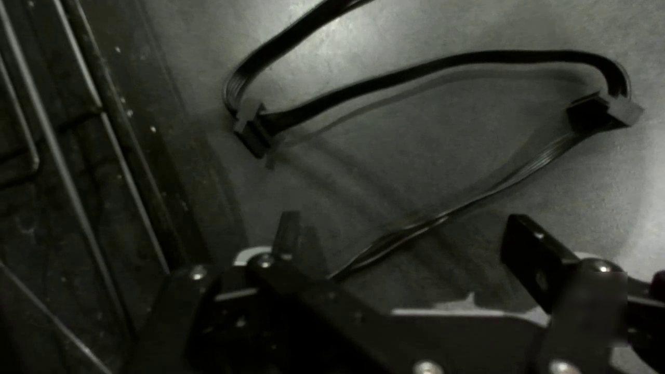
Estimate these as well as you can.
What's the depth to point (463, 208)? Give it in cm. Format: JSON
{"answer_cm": 17.0}
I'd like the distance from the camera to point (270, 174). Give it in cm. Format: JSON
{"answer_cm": 18.3}
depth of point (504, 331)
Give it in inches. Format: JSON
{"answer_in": 3.5}
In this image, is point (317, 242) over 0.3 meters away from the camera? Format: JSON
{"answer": false}
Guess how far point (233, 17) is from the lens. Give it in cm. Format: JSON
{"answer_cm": 18.4}
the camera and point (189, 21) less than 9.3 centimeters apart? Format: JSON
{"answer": false}
